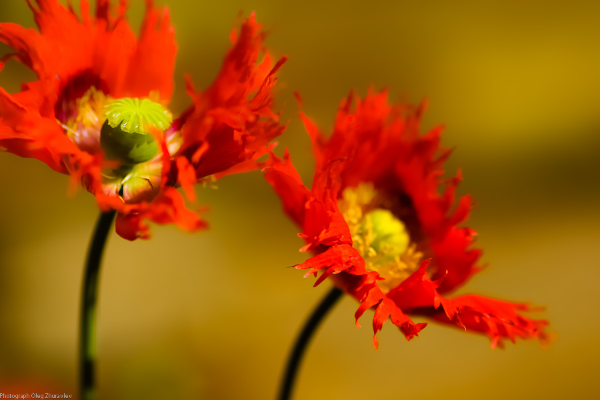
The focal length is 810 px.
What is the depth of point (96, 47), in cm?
22.2
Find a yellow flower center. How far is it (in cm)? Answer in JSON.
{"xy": [123, 141], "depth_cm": 21.2}
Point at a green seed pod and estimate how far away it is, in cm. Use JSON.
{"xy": [127, 145], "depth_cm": 21.3}
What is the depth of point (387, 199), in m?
0.27
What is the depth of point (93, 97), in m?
0.23
